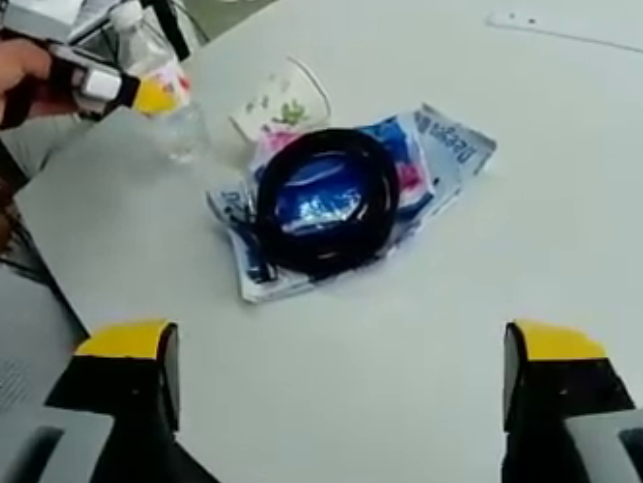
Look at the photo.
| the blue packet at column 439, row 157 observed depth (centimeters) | 30.3 |
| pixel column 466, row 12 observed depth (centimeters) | 49.2 |
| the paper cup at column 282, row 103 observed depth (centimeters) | 34.2 |
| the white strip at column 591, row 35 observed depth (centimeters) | 38.4 |
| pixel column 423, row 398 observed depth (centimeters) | 21.4 |
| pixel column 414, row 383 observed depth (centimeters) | 22.1 |
